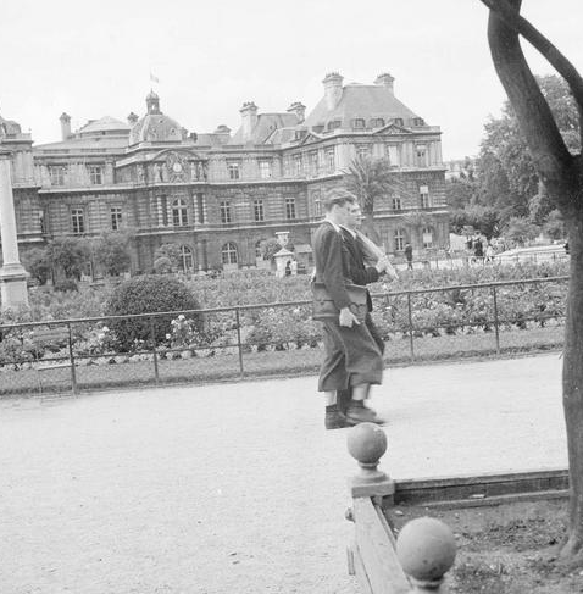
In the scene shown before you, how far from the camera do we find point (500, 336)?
12.0 meters

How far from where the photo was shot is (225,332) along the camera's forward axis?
1263 centimetres

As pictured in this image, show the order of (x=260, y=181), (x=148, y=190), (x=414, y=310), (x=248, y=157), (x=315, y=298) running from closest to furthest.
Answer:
1. (x=315, y=298)
2. (x=414, y=310)
3. (x=260, y=181)
4. (x=248, y=157)
5. (x=148, y=190)

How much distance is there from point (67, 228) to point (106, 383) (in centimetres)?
4332

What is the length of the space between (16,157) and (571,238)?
47.8 meters

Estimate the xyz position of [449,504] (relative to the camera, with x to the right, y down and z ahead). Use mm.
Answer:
(623, 817, 3867)

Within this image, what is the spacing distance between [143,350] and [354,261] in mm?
6030

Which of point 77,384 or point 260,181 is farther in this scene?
point 260,181

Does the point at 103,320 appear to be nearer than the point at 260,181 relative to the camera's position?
Yes

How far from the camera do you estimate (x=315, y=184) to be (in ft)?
41.7

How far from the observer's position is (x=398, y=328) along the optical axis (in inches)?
480

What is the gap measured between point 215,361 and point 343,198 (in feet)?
18.2

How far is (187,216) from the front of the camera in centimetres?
4687

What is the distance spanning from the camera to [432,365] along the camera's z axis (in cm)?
1050

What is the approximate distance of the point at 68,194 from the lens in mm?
52339

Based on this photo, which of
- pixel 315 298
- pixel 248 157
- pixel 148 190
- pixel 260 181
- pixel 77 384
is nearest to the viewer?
pixel 315 298

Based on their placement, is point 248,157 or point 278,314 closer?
point 278,314

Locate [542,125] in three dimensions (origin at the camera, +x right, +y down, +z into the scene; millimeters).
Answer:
(845, -580, 3289)

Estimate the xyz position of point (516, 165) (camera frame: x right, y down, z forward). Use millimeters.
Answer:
(8916, -5219, 38688)

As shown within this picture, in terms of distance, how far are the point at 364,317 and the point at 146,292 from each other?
613 centimetres

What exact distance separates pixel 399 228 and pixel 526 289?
1.91 metres

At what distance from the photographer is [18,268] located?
23.4 metres

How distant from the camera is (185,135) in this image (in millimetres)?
49983
